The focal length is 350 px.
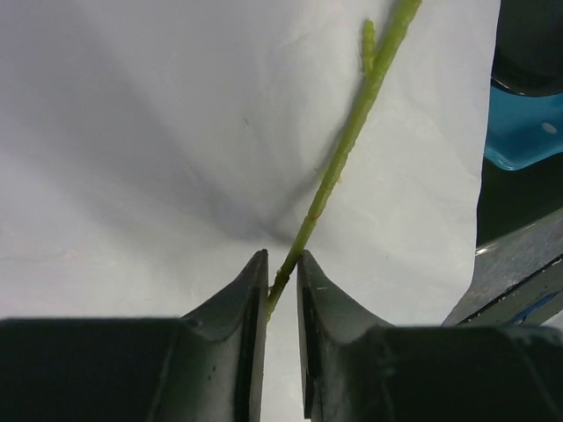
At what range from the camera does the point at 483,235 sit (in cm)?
18.4

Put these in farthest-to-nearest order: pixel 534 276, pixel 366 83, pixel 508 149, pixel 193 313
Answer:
pixel 534 276
pixel 508 149
pixel 366 83
pixel 193 313

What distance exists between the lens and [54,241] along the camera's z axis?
154 millimetres

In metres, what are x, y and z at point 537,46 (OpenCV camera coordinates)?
(0.092, -0.061, 0.125)

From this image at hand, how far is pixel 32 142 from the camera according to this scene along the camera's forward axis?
12.4 centimetres

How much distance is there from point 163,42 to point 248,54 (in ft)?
0.08

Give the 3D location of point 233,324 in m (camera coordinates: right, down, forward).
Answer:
(-0.011, 0.023, 0.071)

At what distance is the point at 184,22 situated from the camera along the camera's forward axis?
9.1 cm

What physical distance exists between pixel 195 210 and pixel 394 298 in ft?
0.38

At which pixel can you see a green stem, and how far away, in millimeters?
(343, 158), 120 millimeters

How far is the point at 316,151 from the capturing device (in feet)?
0.39

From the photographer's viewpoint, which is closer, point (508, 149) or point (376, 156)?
point (376, 156)

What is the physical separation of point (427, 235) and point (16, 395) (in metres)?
0.14

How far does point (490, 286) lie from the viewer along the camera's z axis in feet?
1.12

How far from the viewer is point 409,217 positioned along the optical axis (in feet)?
0.46

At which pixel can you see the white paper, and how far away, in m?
(132, 132), 0.116 m

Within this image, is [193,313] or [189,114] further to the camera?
[189,114]

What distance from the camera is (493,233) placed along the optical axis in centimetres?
18.4

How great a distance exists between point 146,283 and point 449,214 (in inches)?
6.02
